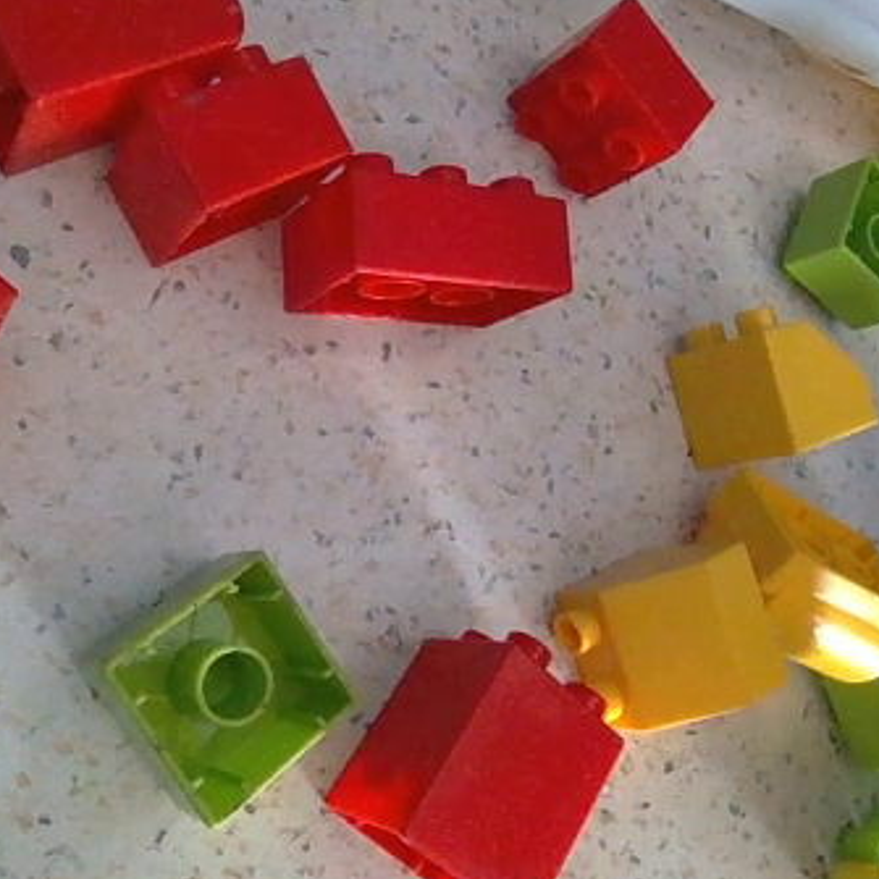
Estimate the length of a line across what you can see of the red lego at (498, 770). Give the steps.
Actual span ≈ 4.2 cm
Endpoints: (389, 700), (583, 826)
Span in pixels = √((583 − 389)² + (826 − 700)²) = 231 px
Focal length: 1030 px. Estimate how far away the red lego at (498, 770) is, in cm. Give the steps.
Depth = focal length × actual span / span in pixels = 1030 × 4.2 / 231 = 18.7 cm
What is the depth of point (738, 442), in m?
0.240
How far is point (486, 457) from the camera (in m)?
0.222
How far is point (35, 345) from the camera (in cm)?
17.8
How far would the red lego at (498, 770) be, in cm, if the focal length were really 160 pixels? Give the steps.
Depth = focal length × actual span / span in pixels = 160 × 4.2 / 231 = 2.9 cm
